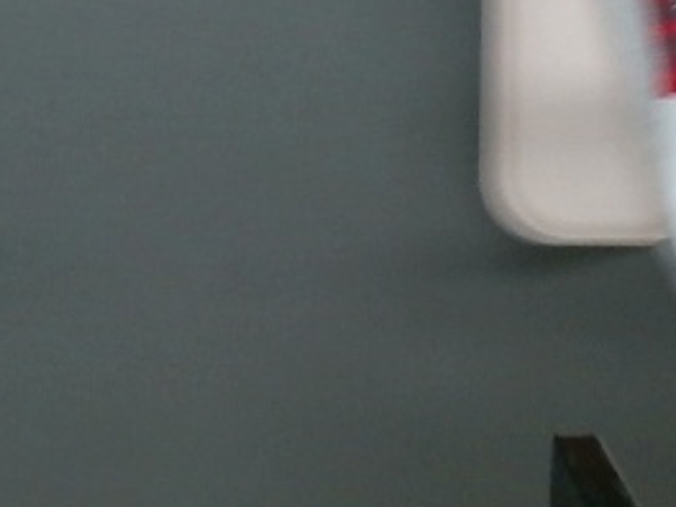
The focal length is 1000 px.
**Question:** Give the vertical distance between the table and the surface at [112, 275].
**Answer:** ~0.0 cm.

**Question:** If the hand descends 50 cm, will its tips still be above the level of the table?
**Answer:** No.

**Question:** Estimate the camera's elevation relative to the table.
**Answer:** ~47.5 cm.

